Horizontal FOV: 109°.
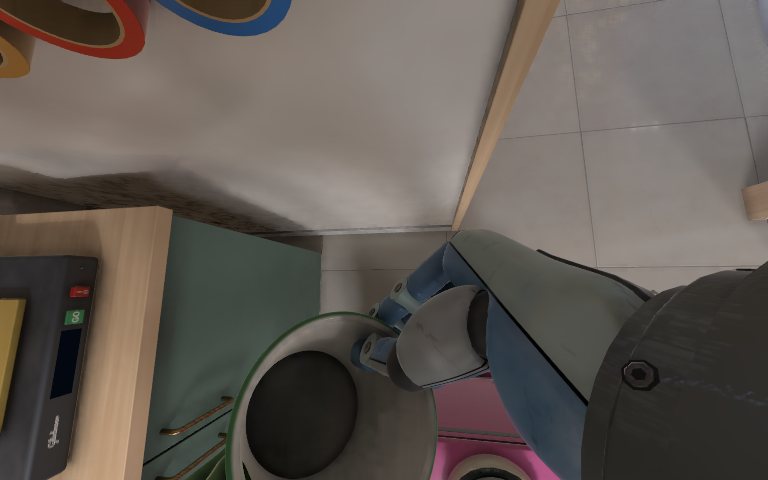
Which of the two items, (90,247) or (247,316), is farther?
(247,316)

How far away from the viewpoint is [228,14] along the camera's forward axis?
0.197 metres

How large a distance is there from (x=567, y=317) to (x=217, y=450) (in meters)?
0.865

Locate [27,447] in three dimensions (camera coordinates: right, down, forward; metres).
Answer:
(-0.514, 0.299, 0.396)

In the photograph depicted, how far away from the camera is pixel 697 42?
3.912 feet

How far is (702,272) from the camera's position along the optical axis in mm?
1064

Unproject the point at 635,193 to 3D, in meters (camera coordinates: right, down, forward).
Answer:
(1.052, -0.194, 1.147)

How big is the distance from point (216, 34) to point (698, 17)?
1.969m

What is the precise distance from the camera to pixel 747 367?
27 millimetres

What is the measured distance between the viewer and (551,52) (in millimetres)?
1302

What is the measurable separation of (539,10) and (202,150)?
1.812 ft

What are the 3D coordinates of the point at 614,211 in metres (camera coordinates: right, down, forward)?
(0.967, -0.120, 1.151)

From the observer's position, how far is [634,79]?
47.86 inches

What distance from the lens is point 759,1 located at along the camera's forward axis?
1.163 metres

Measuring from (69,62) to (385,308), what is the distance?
0.460 m

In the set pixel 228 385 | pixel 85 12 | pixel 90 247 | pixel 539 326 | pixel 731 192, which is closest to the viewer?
pixel 539 326

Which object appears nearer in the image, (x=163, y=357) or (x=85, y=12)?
(x=85, y=12)

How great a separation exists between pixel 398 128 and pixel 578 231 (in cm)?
108.8

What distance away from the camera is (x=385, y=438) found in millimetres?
140

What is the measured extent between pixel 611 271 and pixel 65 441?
1.598 m

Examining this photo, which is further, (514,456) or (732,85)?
(732,85)

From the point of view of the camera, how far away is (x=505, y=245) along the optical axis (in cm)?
8.8

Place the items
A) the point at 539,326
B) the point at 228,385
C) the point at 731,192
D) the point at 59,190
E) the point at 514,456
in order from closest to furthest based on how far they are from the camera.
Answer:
1. the point at 539,326
2. the point at 514,456
3. the point at 228,385
4. the point at 59,190
5. the point at 731,192
